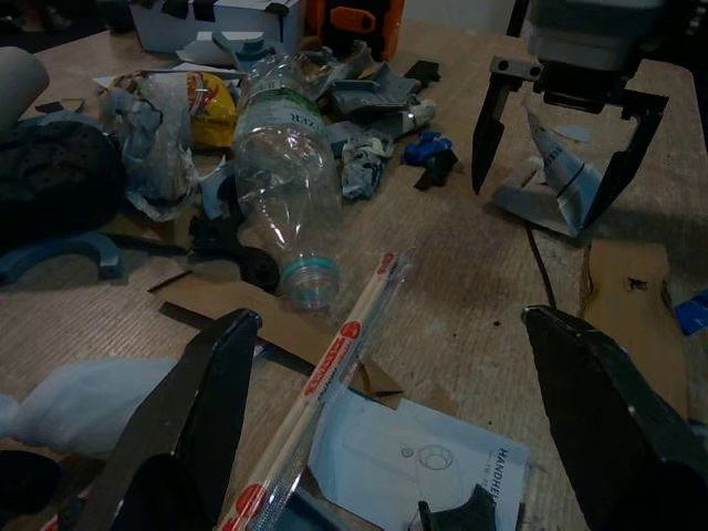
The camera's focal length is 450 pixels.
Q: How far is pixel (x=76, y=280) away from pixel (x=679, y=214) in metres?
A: around 0.386 metres
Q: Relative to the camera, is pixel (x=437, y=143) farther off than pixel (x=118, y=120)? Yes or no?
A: yes
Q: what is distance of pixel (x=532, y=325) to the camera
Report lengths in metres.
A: around 0.099 metres
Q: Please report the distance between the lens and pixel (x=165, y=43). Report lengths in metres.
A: around 0.480 metres
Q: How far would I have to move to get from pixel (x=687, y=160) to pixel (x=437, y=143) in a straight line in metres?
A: around 0.212 metres
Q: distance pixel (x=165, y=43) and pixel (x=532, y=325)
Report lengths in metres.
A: around 0.517 metres
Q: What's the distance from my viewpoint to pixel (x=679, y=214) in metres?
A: around 0.313 metres
